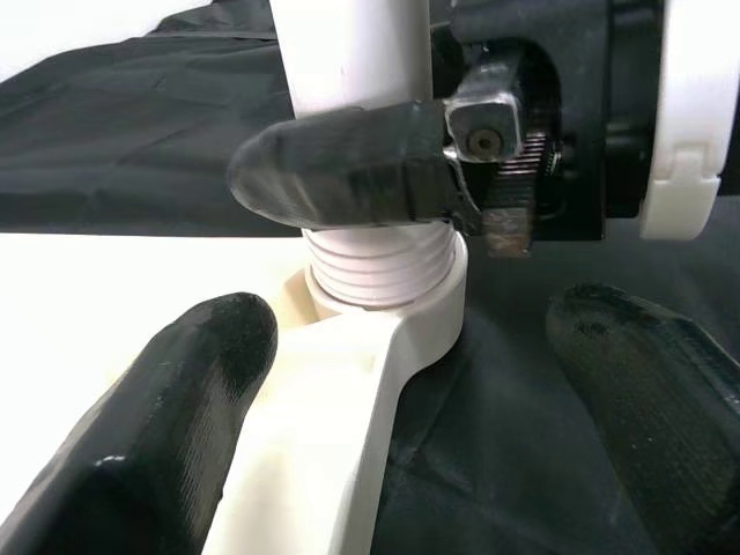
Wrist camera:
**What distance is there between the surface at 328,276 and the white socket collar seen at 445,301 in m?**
Approximately 0.042 m

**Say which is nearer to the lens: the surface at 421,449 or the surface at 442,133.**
The surface at 442,133

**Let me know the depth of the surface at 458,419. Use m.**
Approximately 0.177 m

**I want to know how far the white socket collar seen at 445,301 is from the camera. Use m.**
Approximately 0.167 m

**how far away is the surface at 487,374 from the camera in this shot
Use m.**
Approximately 0.190 m

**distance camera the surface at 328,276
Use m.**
Approximately 0.164 m

